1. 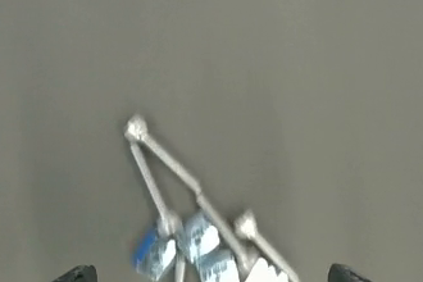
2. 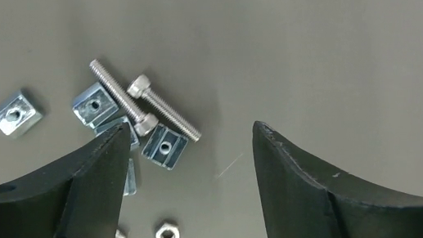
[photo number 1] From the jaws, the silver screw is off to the left as seen in the photo.
